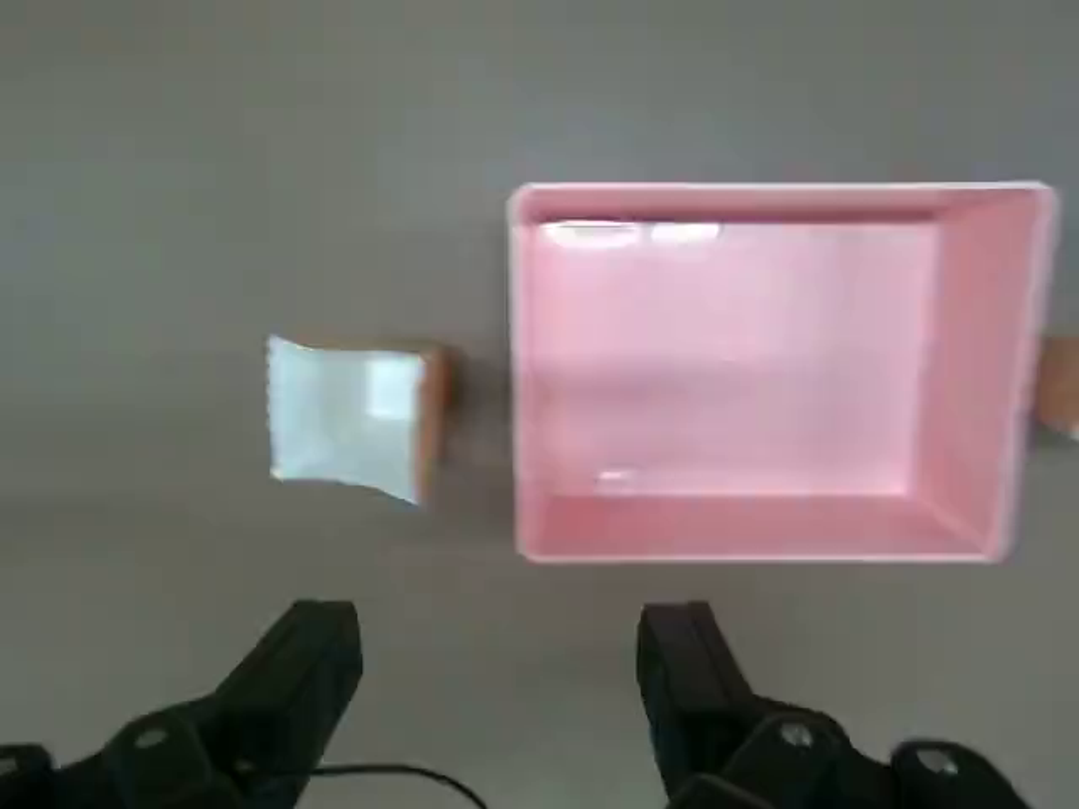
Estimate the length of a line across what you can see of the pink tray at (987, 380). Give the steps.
Actual span ~ 32.4 cm
Opposite edges: (513, 374), (1033, 372)
Span in pixels = sqrt((1033 - 513)**2 + (374 - 372)**2) = 520 px
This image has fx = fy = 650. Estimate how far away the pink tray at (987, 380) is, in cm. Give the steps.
Distance from the camera = focal length * actual span / span in pixels = 650 * 32.4 / 520 = 40.5 cm
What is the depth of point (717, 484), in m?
0.524
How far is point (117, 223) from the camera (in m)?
0.492
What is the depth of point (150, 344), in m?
0.511
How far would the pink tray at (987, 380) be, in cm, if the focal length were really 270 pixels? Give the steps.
Distance from the camera = focal length * actual span / span in pixels = 270 * 32.4 / 520 = 16.8 cm
